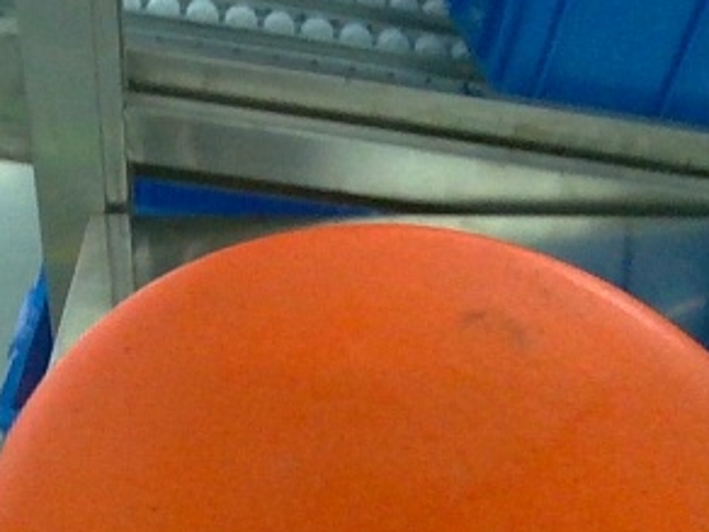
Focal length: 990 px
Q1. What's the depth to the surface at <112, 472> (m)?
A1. 0.067 meters.

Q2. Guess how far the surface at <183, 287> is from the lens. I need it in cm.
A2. That's 7.7 centimeters.

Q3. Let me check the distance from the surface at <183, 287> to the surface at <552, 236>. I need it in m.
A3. About 0.632 meters, straight-line.

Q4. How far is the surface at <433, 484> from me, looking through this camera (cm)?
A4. 6.8 centimeters or so.

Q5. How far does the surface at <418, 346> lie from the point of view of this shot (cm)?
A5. Estimated at 7.4 centimeters.

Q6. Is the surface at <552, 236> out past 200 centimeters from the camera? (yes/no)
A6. No.

